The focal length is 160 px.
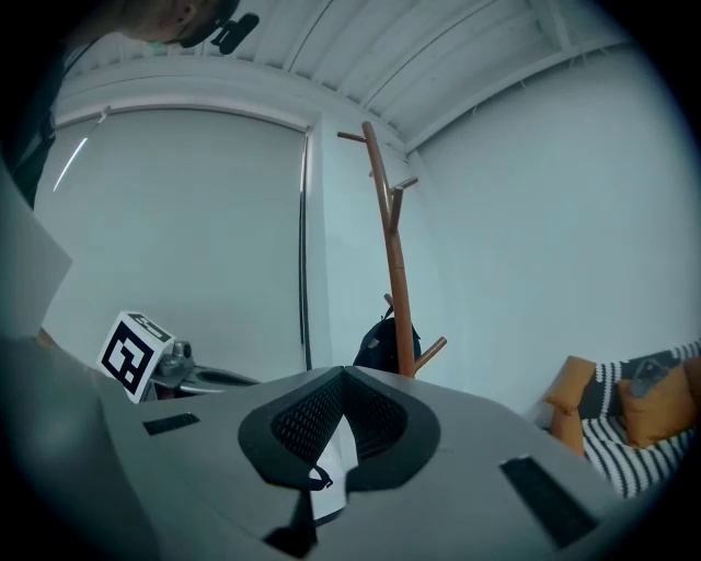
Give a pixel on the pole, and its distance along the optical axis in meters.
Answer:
(394,253), 0.317 meters

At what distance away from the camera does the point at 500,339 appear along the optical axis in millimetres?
815

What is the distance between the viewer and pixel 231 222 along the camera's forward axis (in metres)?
0.67

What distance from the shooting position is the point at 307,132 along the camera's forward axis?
3.202 feet

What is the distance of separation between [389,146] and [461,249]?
1.14m

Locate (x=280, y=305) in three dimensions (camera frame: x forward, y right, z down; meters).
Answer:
(0.757, -0.339, 0.114)

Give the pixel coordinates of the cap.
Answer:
(382, 343)

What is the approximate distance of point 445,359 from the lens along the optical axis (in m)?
1.03

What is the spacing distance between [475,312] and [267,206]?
56.70 inches

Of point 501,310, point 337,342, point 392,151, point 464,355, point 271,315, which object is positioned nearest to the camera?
point 337,342

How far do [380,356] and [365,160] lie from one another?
1.17 m

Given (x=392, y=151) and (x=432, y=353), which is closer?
(x=432, y=353)

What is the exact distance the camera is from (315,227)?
753mm

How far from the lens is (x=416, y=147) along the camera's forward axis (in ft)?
4.29

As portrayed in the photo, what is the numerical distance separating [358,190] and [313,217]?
30.9cm

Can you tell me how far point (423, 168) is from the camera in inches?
49.90

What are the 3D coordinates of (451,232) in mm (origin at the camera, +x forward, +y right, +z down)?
(1117, 763, -370)

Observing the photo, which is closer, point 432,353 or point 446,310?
point 432,353

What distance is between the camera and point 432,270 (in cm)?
114.9
